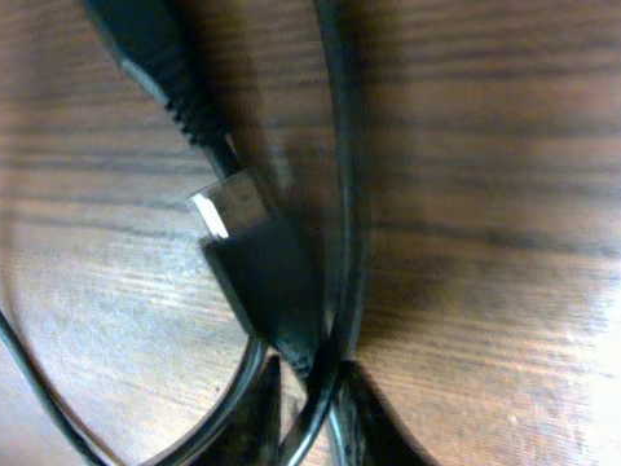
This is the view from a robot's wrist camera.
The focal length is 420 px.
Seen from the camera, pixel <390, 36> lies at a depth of 69 mm.
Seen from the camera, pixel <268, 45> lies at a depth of 79 mm.
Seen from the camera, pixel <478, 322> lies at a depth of 84 mm.
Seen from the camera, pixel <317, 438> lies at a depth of 121 mm.
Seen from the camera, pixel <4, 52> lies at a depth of 114 mm.
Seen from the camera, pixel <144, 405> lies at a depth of 167 mm.
